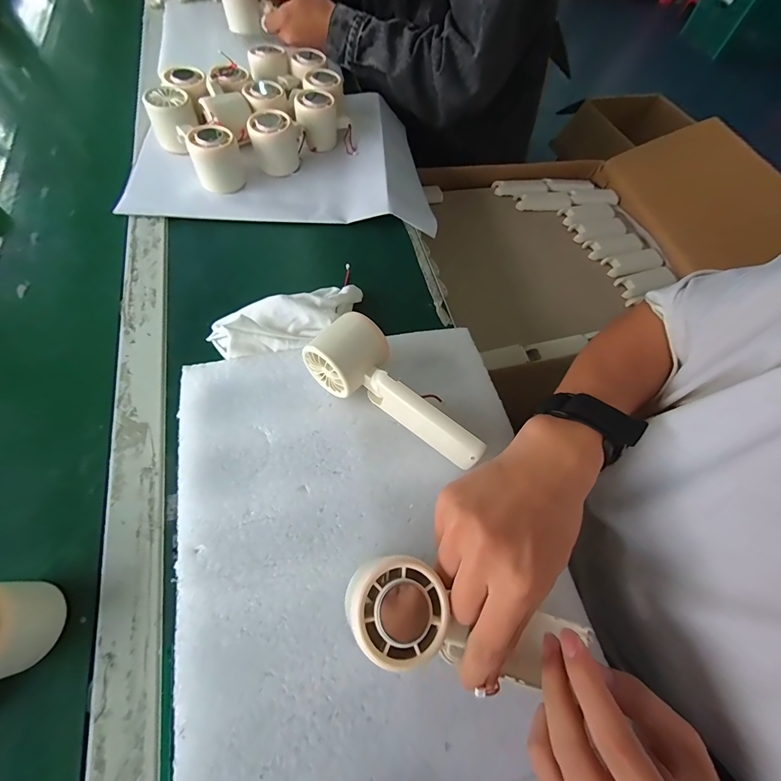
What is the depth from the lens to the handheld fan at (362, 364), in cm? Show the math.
Edge pixels: (334, 321), (469, 469)
Real span across the view ≈ 16.4 cm
Span in pixels = √((469 - 334)² + (469 - 321)²) = 200 px
Focal length ≈ 360 px
Distance = focal length × real span / span in pixels = 360 × 16.4 / 200 = 29.5 cm
